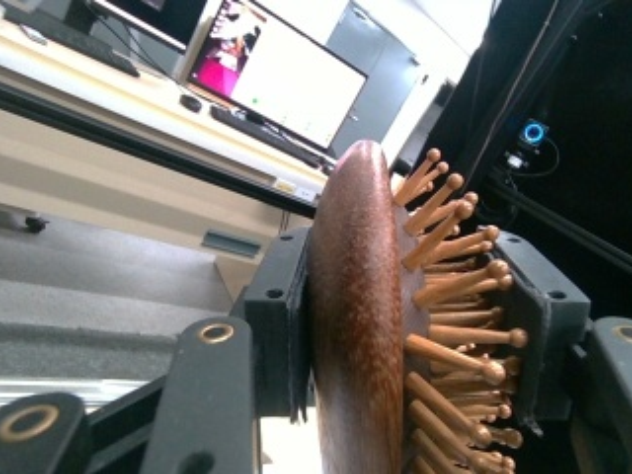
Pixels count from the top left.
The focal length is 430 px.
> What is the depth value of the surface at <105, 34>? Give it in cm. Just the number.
155.8
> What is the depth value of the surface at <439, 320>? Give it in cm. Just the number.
9.4
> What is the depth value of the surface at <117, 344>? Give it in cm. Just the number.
141.0
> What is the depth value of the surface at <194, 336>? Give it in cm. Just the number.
7.5
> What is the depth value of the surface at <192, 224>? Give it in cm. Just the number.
146.9
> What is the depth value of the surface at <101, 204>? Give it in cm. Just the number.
131.5
